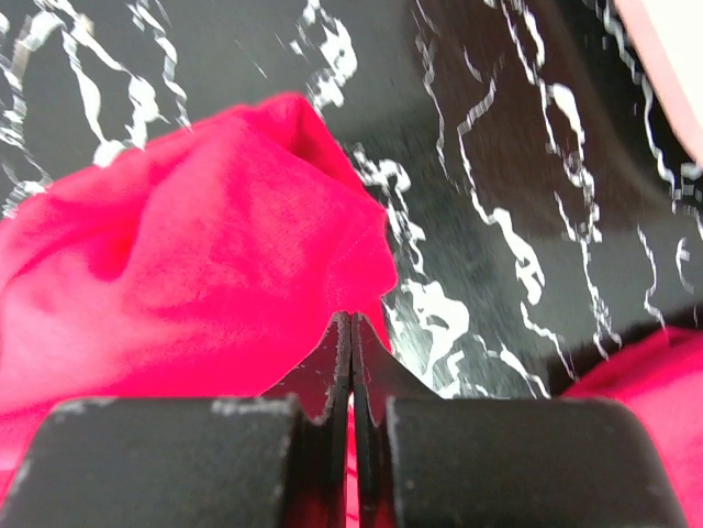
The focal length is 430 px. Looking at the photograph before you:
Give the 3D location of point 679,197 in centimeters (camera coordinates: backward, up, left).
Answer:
(-23.2, 3.9, -17.6)

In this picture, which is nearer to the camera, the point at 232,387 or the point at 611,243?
the point at 232,387

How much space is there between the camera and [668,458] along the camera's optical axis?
20.0 centimetres

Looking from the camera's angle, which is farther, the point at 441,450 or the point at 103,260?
the point at 103,260

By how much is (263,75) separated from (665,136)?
0.219m

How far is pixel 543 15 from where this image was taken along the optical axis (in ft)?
0.751

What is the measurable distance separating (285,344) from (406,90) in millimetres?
146

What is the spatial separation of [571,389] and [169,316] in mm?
206

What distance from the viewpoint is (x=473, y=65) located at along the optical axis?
22.8 cm

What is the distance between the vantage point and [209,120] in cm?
22.6

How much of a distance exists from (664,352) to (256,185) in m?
0.213

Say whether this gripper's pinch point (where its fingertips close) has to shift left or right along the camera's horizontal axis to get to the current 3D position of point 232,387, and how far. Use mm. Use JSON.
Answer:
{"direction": "left", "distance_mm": 54}

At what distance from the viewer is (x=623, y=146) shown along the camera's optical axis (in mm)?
231

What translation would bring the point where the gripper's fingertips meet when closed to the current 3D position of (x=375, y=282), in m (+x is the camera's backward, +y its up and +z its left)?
(-0.067, 0.013, -0.011)

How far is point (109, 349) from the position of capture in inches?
7.22

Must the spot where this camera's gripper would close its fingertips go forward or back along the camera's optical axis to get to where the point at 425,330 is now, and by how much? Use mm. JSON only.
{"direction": "forward", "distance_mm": 80}

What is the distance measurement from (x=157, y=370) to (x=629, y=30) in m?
0.275

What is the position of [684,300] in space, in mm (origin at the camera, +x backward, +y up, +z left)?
(-232, -18, -180)

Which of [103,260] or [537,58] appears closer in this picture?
[103,260]

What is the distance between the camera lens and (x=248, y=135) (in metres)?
0.194

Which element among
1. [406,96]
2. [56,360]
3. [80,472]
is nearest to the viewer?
[80,472]

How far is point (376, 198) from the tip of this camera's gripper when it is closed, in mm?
96

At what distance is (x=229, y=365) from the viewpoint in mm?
190

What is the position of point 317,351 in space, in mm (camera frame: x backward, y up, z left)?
(-108, -21, 9)

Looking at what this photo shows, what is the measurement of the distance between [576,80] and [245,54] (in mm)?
178

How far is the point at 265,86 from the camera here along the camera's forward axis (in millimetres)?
226

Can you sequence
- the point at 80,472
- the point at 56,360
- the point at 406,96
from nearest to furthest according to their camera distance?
1. the point at 80,472
2. the point at 56,360
3. the point at 406,96
